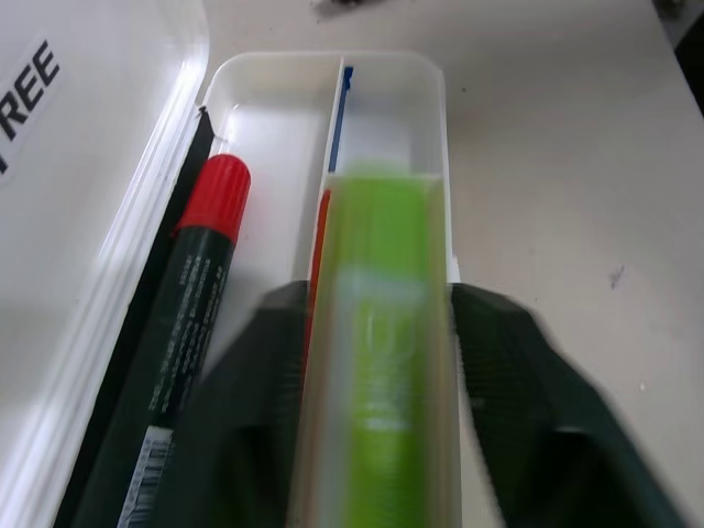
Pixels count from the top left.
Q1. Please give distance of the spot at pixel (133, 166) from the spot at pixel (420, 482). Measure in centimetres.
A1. It's about 11.7cm.

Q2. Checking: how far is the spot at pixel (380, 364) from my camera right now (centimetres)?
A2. It's 9.4cm away.

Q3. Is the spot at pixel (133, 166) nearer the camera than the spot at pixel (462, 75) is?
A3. Yes

